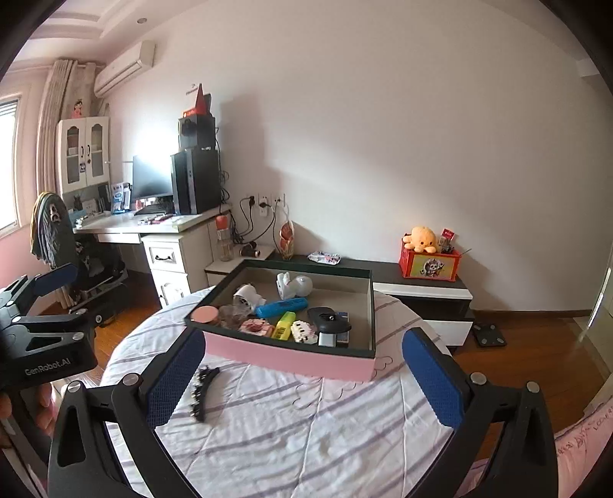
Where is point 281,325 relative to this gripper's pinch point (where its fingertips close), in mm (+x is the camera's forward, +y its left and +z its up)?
(240, 34, -64)

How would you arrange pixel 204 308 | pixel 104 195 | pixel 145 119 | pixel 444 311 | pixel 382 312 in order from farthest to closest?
1. pixel 104 195
2. pixel 145 119
3. pixel 444 311
4. pixel 382 312
5. pixel 204 308

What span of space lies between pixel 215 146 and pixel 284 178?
0.499 m

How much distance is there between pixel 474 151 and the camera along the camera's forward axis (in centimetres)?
102.0

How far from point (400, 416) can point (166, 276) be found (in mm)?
1274

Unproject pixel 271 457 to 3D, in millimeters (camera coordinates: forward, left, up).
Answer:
(184, 32, -205)

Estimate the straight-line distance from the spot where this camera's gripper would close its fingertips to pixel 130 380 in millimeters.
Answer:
94

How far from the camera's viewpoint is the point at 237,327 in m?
0.362

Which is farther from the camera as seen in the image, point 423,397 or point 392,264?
point 392,264

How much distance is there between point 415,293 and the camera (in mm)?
1064

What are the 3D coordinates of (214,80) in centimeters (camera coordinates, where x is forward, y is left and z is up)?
(118.1, 60.0, 124.7)

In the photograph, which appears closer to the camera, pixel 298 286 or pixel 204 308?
pixel 204 308

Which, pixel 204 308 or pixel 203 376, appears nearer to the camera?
pixel 203 376

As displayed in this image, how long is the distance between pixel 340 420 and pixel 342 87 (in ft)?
4.845

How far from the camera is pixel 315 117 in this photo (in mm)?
1182

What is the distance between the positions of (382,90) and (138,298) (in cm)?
237.3

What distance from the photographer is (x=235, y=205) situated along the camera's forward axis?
147.8 centimetres

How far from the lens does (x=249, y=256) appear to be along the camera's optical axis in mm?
1371

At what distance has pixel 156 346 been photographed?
326 millimetres

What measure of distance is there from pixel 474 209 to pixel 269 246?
134.2 centimetres

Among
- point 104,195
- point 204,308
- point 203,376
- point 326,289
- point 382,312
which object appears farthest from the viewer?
point 104,195

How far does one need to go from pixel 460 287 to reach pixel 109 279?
7.888 ft

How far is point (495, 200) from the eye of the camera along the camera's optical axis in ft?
3.566

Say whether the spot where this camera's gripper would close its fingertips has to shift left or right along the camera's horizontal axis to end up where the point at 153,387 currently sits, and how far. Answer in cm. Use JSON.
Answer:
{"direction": "left", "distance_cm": 5.1}

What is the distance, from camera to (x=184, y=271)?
1.104m

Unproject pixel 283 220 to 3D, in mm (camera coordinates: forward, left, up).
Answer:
(1458, 113, 264)

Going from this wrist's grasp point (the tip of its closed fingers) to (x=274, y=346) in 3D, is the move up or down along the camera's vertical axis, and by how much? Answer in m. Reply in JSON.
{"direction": "down", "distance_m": 0.072}
